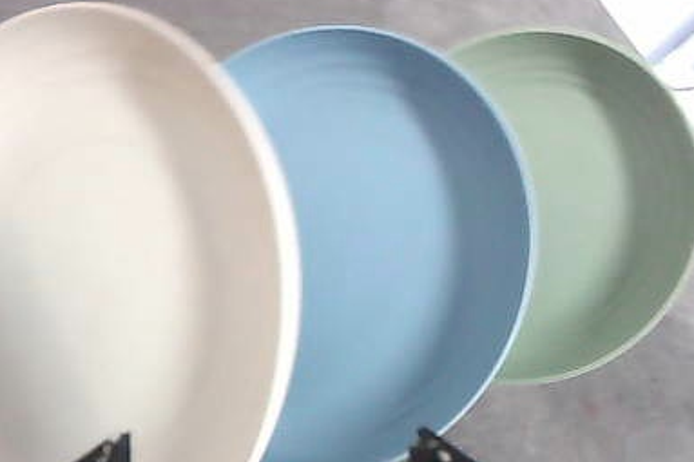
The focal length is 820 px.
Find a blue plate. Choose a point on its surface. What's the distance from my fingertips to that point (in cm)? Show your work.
Where the fingertips would meet: pixel (272, 459), depth ≈ 13.3 cm
Blue plate: pixel (401, 163), depth ≈ 37.4 cm
Forward = object depth - fingertip depth = 37.4 - 13.3 = 24.1 cm
Right of the fingertips ≈ 5.8 cm
Down from the fingertips ≈ -8.6 cm
Total distance = √(forward² + right² + down²) = √(24.1² + 5.8² + (-8.6)²) = 26.2 cm
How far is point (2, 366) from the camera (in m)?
0.330
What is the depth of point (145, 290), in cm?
30.2
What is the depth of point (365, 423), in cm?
36.6
